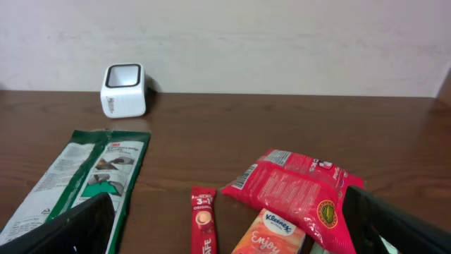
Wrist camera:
Query: Is the orange Kleenex pack at 273,236 left or right of the gripper, and by how much? (Unit: centimeters)
Result: right 5.0cm
Query: How far should I advance the hand so its fingertips are level with the red wrapper at 202,195? (Unit: centimeters)
Result: 16.2cm
Query: Depth of the orange Kleenex pack at 273,236 from the viewer? (Unit: centimeters)
Result: 23.1cm
Query: Checking alignment with the red wrapper at 202,195: does the arm go left or right?
Result: left
Query: In gripper-forward terms, how far away is the red sachet at 293,184 from the tips? (Unit: centimeters)
Result: 15.0cm
Query: How much do the fingers need to go left or right to get in line with the red sachet at 293,184? (Unit: centimeters)
Result: right 8.4cm
